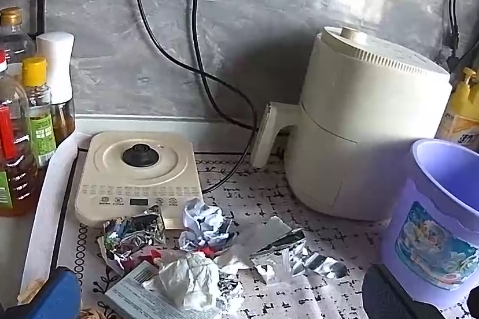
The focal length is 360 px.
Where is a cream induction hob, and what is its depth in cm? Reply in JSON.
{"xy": [133, 175], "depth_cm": 49.9}
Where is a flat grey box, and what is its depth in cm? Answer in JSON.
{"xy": [162, 311], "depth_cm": 32.4}
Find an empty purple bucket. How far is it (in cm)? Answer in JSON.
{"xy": [457, 222], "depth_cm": 30.9}
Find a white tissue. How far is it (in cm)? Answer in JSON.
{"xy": [188, 282], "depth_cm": 33.3}
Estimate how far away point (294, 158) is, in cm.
54.1
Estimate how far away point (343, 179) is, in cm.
47.5
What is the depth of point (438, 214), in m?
0.332
